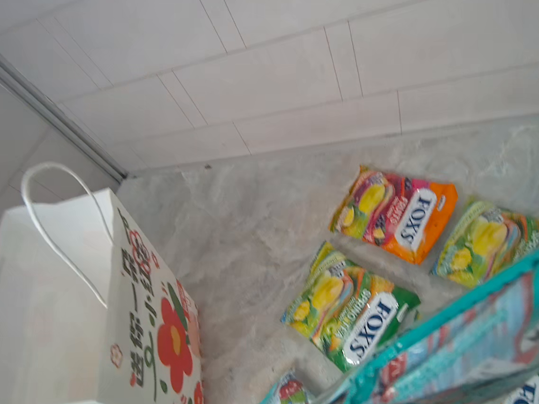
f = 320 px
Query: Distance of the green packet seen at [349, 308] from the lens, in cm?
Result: About 44.2 cm.
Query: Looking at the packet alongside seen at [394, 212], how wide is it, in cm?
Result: About 15.5 cm.
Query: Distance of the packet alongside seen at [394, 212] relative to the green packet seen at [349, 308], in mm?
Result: About 155 mm.
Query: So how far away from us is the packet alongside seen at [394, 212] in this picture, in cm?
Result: About 48.4 cm.
